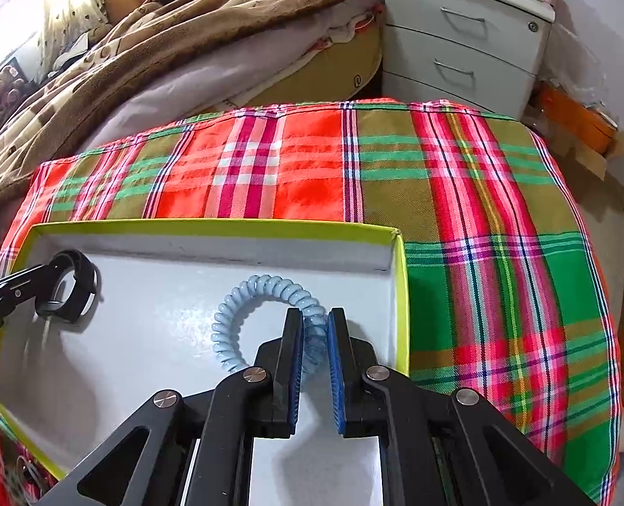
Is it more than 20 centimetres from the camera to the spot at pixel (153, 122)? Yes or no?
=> Yes.
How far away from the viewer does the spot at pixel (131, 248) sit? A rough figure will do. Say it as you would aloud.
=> Sixteen centimetres.
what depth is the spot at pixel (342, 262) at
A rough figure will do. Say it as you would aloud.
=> Fourteen centimetres.
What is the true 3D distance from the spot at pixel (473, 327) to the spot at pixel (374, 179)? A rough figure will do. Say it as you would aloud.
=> Ten centimetres.
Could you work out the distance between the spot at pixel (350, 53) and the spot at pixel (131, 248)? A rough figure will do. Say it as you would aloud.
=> Sixty-six centimetres.
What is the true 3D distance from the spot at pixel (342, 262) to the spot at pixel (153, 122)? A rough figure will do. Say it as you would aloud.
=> Forty-one centimetres.
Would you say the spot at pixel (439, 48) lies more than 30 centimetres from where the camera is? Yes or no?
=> Yes.
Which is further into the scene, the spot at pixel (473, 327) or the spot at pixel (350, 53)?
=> The spot at pixel (350, 53).
